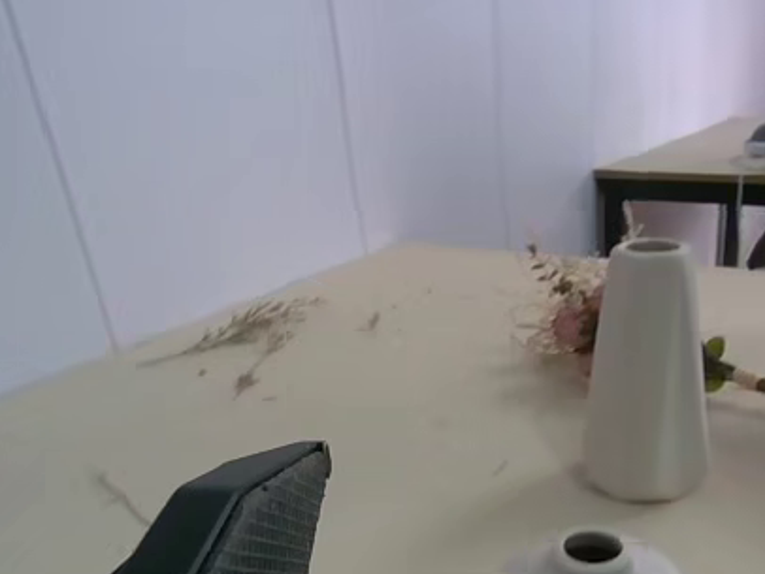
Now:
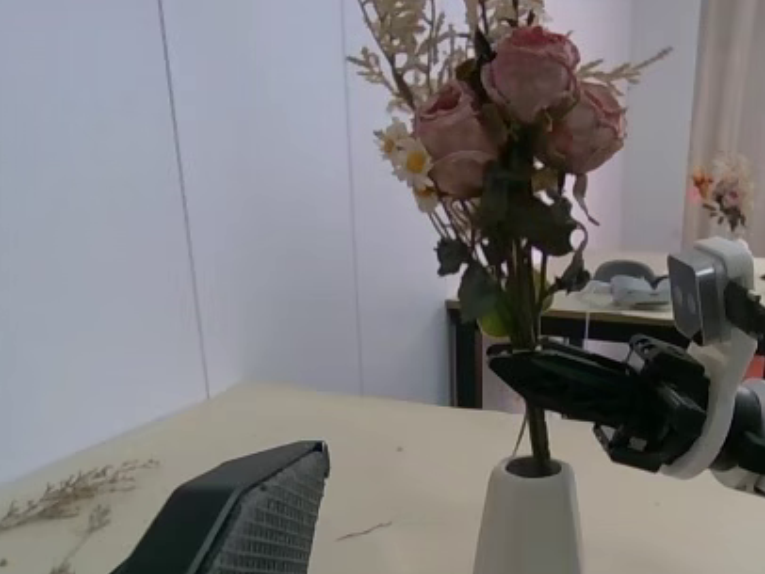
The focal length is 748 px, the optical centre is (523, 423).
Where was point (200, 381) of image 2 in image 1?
[359, 233]
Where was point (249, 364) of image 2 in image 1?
[403, 219]
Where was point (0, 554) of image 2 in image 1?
[200, 366]
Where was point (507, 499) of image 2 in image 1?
[622, 275]
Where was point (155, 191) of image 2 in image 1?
[311, 46]
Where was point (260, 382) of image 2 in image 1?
[414, 238]
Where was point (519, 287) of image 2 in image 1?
moved
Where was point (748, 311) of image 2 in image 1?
moved
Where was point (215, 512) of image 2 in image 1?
on the gripper
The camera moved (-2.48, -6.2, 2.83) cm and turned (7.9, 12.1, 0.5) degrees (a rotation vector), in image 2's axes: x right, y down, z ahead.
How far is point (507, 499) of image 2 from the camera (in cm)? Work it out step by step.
Match in image 1: (622, 275)
Lens distortion: small
With the camera's turn undone = (622, 275) rotated by (-7.9, -12.1, -0.5) degrees = (462, 381)
Shift in y = 381 - 499 = -118 px
Pixels from centre = 381 - 423 = -42 px
Depth = (focal length * move down - pixels from centre * move ahead) / shift = (748 * (-6.2) - (-42) * 2.83) / (-118) = (-4637.6 - (-118.86)) / (-118) = -4518.74 / (-118) = 38.3 cm
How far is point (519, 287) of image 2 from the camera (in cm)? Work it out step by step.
Match in image 1: it moved, so can't triangulate
Estimated depth: about 34.0 cm
